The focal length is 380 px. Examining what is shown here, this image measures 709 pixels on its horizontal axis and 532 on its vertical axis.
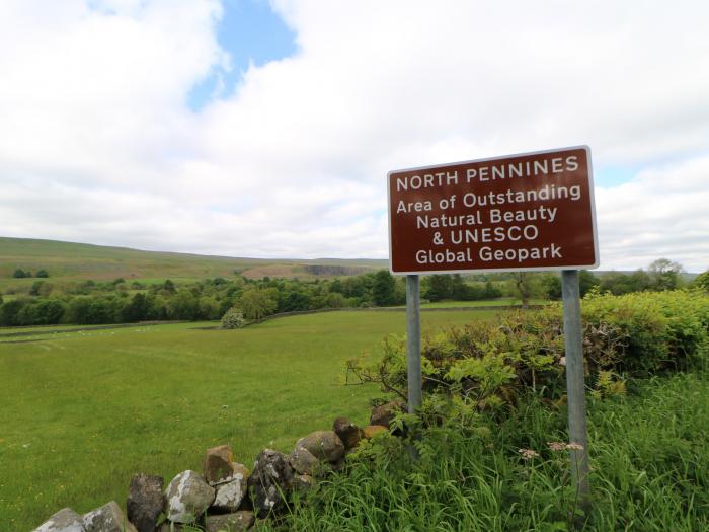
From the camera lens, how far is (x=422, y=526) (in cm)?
263

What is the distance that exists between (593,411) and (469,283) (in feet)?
242

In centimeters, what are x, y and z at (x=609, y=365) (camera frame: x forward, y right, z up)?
(605, 403, -157)

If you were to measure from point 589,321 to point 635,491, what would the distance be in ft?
11.9

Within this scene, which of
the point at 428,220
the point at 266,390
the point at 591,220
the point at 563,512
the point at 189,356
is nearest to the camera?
the point at 563,512

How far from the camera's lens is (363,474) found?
142 inches

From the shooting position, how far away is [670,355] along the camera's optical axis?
6.75 meters

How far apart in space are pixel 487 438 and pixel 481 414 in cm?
36

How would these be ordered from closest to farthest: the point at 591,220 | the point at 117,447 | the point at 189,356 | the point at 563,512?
the point at 563,512, the point at 591,220, the point at 117,447, the point at 189,356

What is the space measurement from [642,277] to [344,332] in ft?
101

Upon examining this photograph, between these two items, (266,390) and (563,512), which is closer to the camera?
(563,512)

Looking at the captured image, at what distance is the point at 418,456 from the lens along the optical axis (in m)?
3.74

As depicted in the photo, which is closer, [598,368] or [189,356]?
[598,368]

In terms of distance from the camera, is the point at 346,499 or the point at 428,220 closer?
the point at 346,499

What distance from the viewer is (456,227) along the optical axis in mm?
3777

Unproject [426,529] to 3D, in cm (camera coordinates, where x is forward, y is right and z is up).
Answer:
(264, 50, -182)

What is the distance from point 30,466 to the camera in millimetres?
7035

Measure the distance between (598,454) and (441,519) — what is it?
1.78 meters

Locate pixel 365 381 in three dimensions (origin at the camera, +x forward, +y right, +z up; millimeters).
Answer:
(5027, 140, -1518)

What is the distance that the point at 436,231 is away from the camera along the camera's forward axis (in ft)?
12.8

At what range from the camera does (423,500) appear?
303cm

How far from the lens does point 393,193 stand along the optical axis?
4.14 m

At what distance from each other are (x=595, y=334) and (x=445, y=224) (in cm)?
365
